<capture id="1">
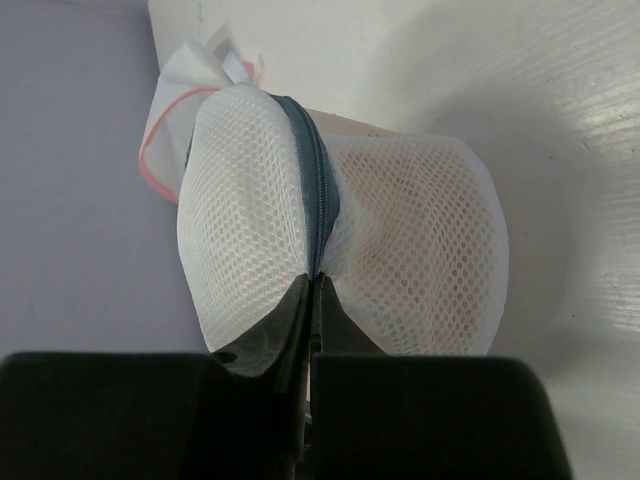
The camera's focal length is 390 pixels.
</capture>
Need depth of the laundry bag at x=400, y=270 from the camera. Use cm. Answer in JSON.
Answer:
{"estimate_cm": 15.5}
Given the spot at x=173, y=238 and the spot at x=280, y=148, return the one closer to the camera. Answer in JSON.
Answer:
{"estimate": "spot at x=280, y=148"}
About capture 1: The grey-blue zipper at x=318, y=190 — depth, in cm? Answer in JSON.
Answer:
{"estimate_cm": 13.8}
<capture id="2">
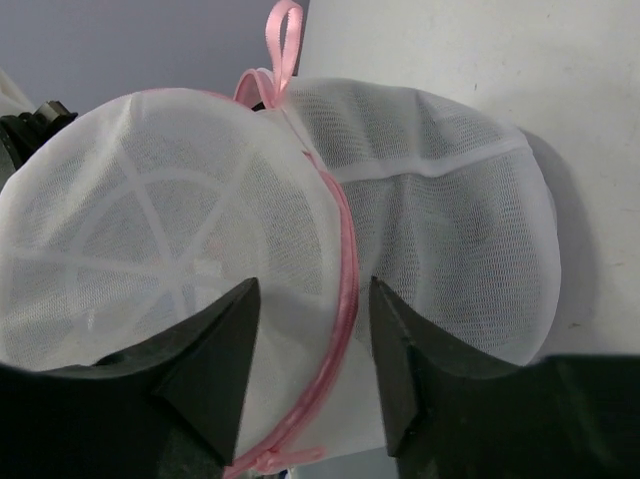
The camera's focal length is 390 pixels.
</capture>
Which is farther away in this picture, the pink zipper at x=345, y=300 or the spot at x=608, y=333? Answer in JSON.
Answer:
{"estimate": "spot at x=608, y=333"}
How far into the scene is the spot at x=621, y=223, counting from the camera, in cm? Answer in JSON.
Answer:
{"estimate_cm": 16.1}
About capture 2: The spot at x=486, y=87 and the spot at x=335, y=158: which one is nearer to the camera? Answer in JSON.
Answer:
{"estimate": "spot at x=335, y=158"}
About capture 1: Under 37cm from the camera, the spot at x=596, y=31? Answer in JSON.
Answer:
{"estimate": true}
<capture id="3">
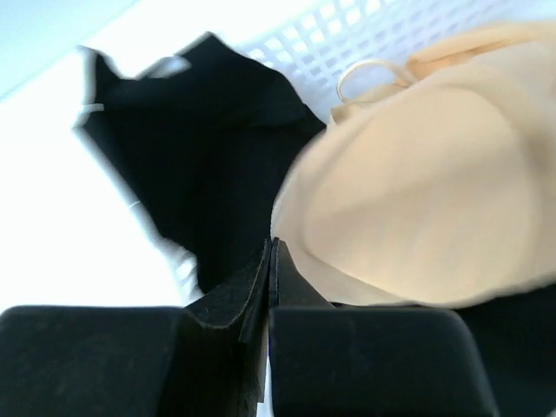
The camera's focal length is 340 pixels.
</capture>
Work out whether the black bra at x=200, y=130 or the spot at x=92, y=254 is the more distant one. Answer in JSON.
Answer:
{"estimate": "spot at x=92, y=254"}
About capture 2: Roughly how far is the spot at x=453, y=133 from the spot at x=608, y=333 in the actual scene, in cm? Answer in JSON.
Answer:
{"estimate_cm": 10.9}
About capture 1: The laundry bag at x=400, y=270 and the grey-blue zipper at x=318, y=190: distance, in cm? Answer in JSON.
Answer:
{"estimate_cm": 4.6}
